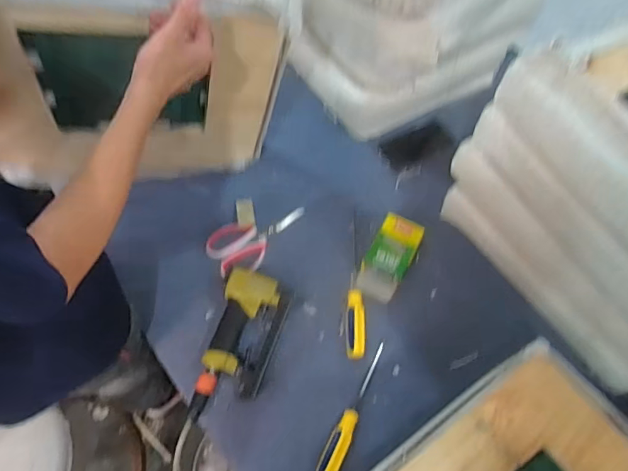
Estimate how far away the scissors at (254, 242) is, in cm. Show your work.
Edge pixels: (206, 243), (302, 216)
True size across the view ≈ 19.0 cm
Size in pixels = √((302 − 206)² + (243 − 216)²) = 100 px
Focal length ≈ 440 px
Distance = focal length × true size / size in pixels = 440 × 19.0 / 100 = 83.6 cm
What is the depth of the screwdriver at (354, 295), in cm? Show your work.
Edge pixels: (355, 213), (355, 360)
True size across the view ≈ 26.9 cm
Size in pixels = 360 − 213 = 147 px
Distance = focal length × true size / size in pixels = 440 × 26.9 / 147 = 80.5 cm
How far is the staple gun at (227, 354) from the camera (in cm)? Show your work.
Edge pixels: (240, 266), (196, 422)
True size across the view ≈ 27.1 cm
Size in pixels = √((240 − 196)² + (422 − 266)²) = 162 px
Distance = focal length × true size / size in pixels = 440 × 27.1 / 162 = 73.6 cm
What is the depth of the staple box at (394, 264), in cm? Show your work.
Edge pixels: (409, 219), (368, 297)
True size across the view ≈ 16.3 cm
Size in pixels = √((409 − 368)² + (297 − 219)²) = 88 px
Distance = focal length × true size / size in pixels = 440 × 16.3 / 88 = 81.5 cm
